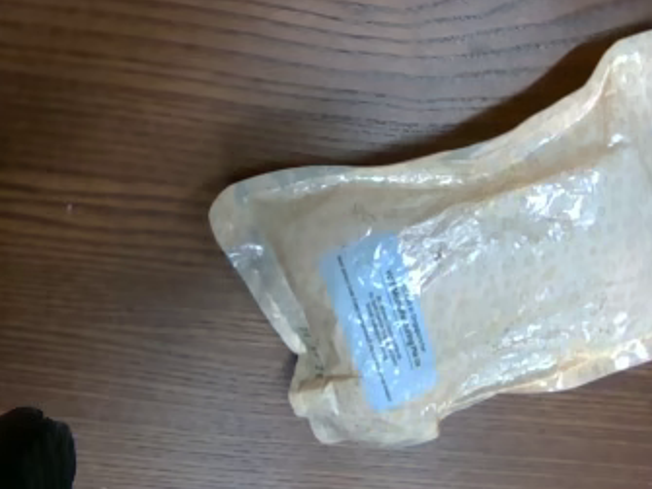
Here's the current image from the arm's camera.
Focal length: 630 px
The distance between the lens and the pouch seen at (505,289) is 26.8 cm.
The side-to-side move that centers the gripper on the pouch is 6.2 cm right.
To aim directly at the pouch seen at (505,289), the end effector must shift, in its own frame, down.
